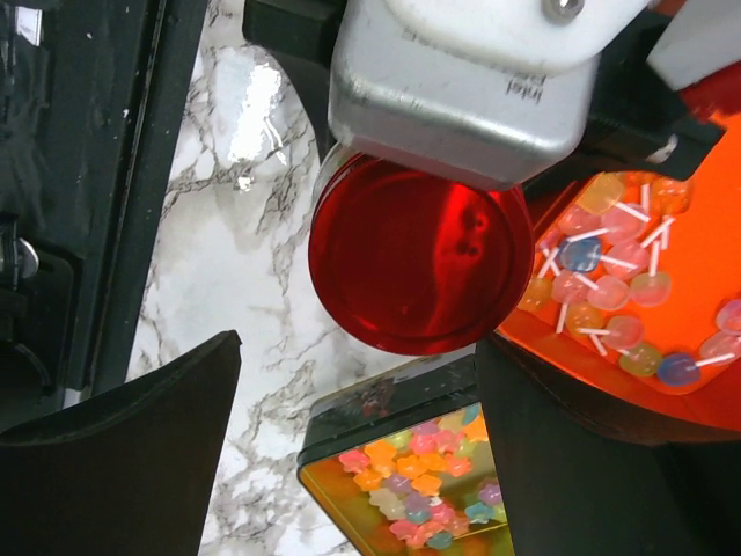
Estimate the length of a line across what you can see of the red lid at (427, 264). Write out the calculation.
Physical size ≈ 5.8 cm
Edges: (309, 239), (525, 285)
Size in the image = √((525 - 309)² + (285 - 239)²) = 221 px
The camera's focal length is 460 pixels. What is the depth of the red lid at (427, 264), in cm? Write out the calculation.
Depth = focal length · physical size / size in the image = 460 · 5.8 / 221 = 12.1 cm
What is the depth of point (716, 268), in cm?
25.1
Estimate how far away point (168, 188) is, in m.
0.253
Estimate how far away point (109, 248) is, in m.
0.278
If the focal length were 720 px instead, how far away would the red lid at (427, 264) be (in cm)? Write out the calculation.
Depth = focal length · physical size / size in the image = 720 · 5.8 / 221 = 18.9 cm
